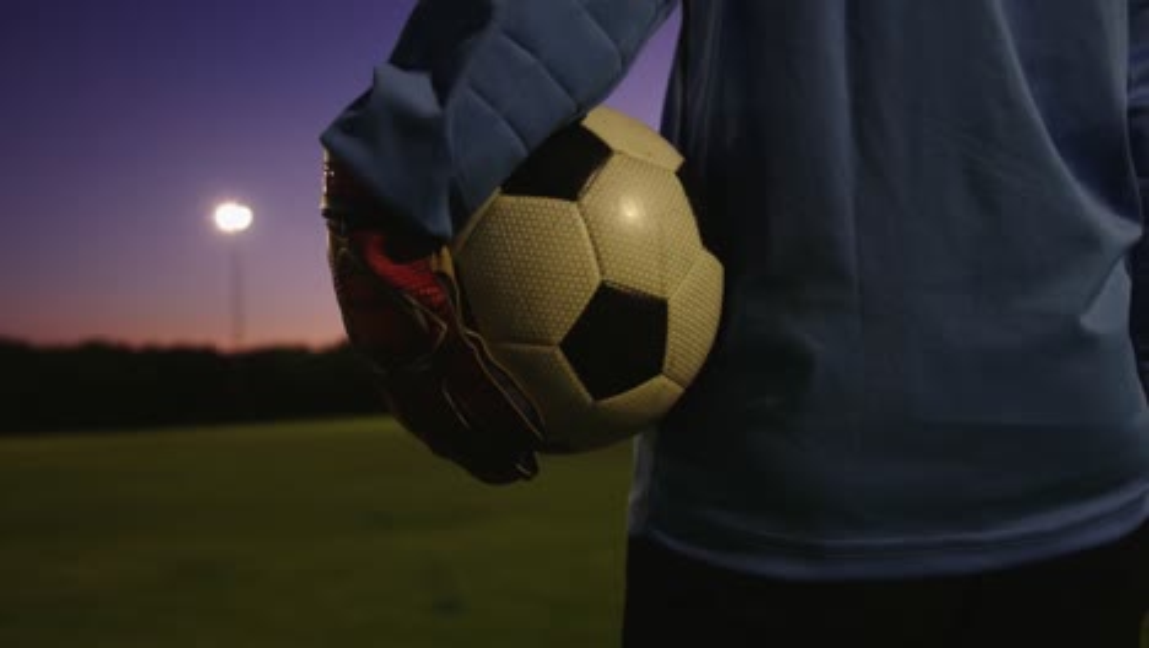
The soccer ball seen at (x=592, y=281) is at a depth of 45.0 in.
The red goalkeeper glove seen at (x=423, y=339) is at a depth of 43.2 in.
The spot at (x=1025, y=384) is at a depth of 41.9 in.
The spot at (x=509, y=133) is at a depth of 39.0 in.
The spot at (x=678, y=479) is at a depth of 43.4 in.
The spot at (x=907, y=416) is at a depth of 41.4 in.
